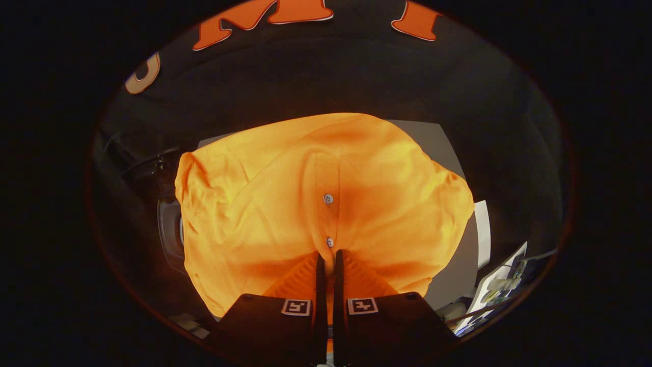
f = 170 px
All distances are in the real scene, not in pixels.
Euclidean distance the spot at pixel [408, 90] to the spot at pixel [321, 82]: 34 cm.
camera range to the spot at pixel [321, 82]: 45 cm.
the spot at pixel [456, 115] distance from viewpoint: 60 cm.
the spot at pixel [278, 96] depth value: 47 cm.
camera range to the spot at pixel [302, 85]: 45 cm.
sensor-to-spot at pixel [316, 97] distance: 51 cm.
